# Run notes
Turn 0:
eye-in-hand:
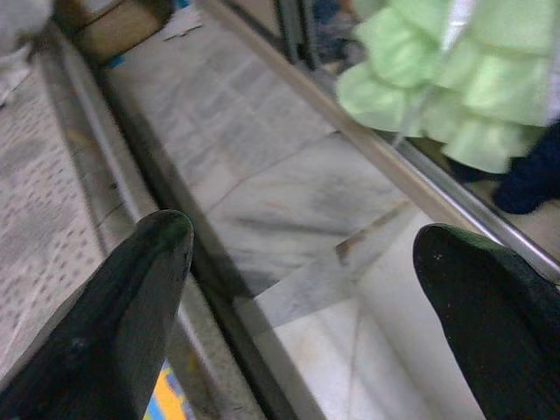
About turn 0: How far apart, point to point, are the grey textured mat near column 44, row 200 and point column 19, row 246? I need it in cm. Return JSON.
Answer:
{"result_cm": 6.7}
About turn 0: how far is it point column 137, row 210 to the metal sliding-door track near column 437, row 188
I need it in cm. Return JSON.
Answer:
{"result_cm": 57.5}
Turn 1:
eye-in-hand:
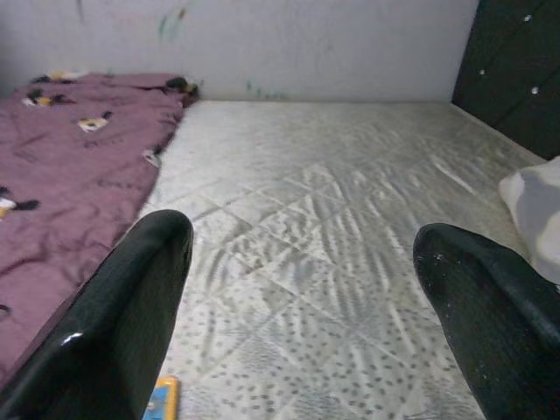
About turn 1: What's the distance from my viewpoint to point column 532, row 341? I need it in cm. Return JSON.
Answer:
{"result_cm": 5.9}
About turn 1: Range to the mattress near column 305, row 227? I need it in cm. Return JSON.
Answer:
{"result_cm": 70.6}
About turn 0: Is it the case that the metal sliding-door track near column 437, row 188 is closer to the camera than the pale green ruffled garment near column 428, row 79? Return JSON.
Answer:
{"result": false}
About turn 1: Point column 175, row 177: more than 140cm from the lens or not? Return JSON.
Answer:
{"result": false}
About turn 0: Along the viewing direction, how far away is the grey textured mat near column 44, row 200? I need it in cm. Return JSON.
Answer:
{"result_cm": 48.7}
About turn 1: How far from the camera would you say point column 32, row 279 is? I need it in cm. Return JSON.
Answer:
{"result_cm": 53.2}
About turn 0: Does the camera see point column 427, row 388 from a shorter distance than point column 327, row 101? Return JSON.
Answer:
{"result": true}
